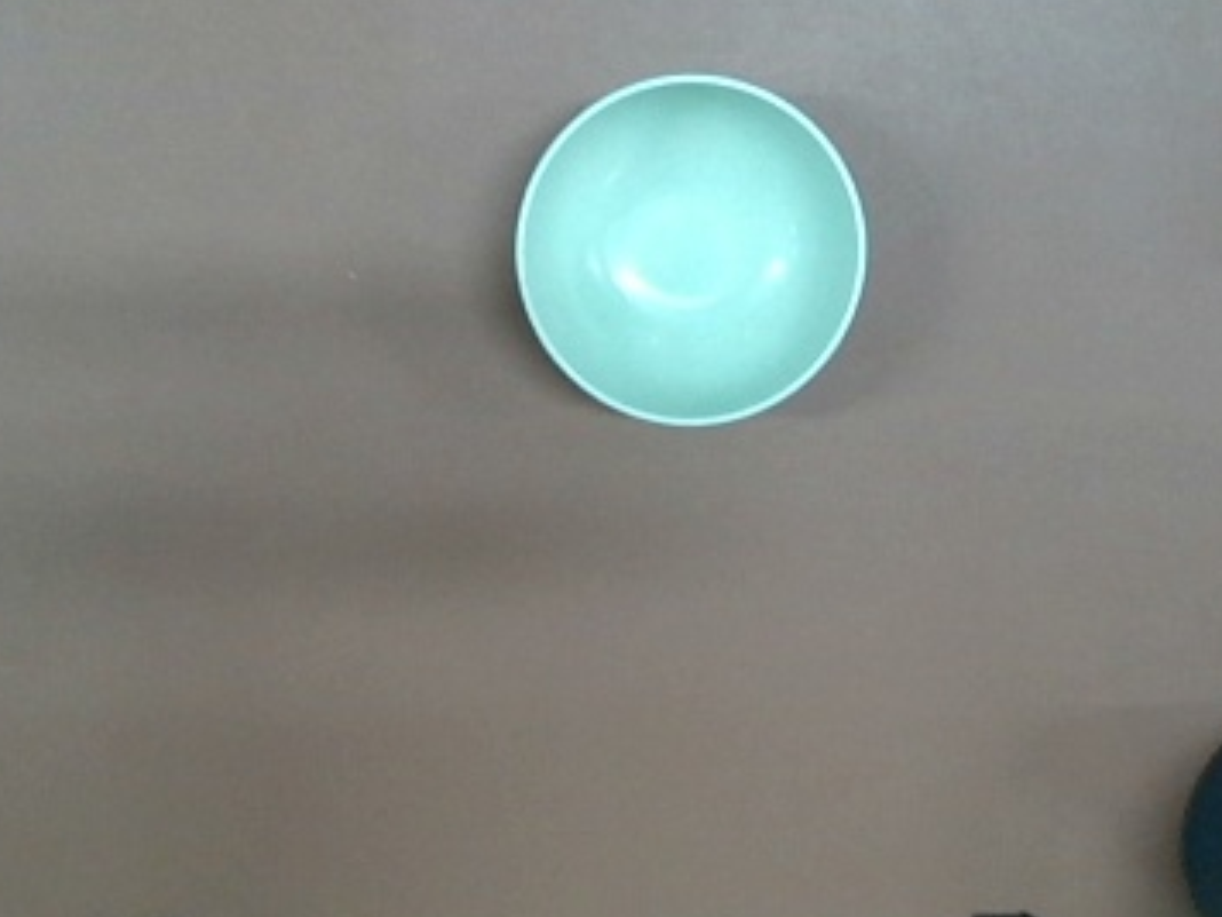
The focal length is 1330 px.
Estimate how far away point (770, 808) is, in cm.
63.3
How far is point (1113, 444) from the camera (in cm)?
58.9
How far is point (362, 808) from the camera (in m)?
0.632
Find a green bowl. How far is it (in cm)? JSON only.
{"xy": [688, 224], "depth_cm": 56.2}
